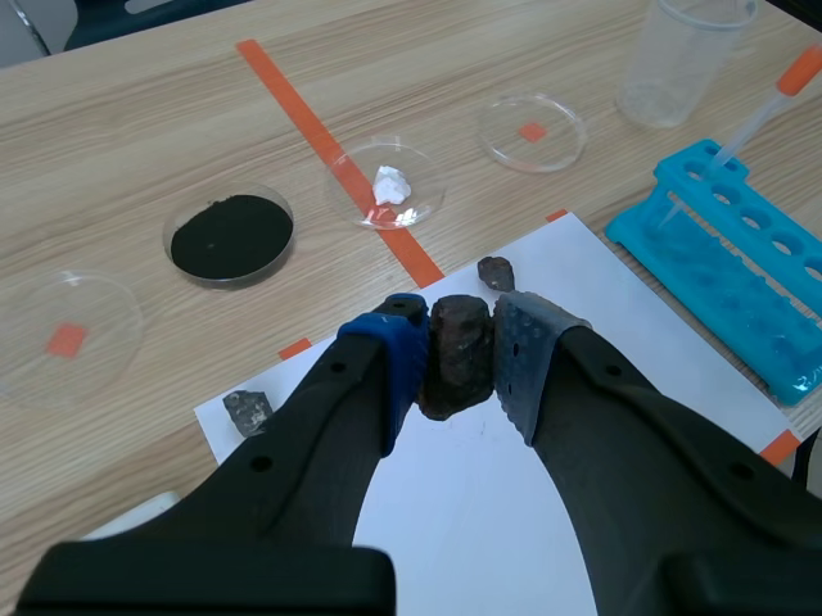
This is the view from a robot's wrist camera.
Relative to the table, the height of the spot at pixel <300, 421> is 195 mm.
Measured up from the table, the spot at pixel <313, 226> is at 0 mm.
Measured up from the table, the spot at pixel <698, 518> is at 204 mm.
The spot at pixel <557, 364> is 182 mm above the table.
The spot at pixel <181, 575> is 220 mm above the table.
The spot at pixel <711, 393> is 0 mm above the table.
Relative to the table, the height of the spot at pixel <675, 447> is 203 mm.
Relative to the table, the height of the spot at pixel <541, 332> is 183 mm.
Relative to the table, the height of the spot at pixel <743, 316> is 17 mm.
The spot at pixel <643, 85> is 34 mm above the table.
